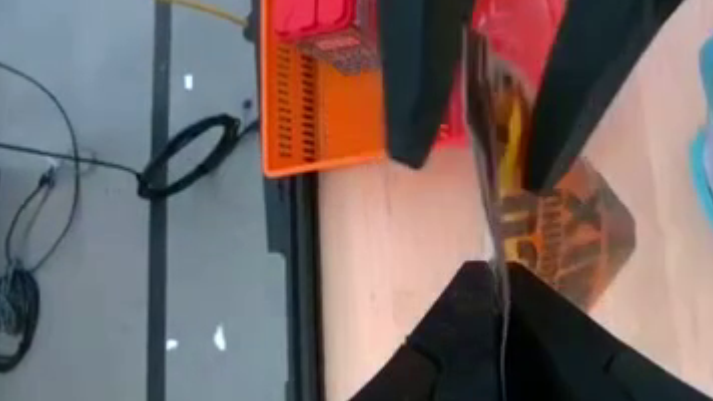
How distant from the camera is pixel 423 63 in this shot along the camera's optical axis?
0.111 m

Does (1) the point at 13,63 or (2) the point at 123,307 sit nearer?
(2) the point at 123,307

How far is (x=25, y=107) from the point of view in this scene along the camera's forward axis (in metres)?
2.275

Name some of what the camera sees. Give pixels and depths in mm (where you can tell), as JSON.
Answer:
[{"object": "orange tray", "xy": [319, 105], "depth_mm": 515}, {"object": "packet", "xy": [557, 217]}]

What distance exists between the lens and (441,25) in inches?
4.55

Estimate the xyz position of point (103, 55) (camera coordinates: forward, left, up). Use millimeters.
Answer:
(2091, 780, 455)

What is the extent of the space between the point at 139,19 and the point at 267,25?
168.5 centimetres

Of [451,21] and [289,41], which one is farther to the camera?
[289,41]

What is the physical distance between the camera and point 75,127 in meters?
2.113

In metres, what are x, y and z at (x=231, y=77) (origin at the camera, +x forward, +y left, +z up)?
(1.769, 0.329, 0.332)

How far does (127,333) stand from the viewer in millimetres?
1860

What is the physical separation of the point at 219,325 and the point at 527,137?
5.396ft

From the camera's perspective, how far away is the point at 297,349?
0.490m

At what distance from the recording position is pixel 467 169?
0.450 meters

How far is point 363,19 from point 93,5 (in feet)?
6.500

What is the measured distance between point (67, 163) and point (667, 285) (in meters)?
2.049

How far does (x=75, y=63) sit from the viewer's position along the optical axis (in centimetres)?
216.1

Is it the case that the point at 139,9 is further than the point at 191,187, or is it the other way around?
the point at 139,9
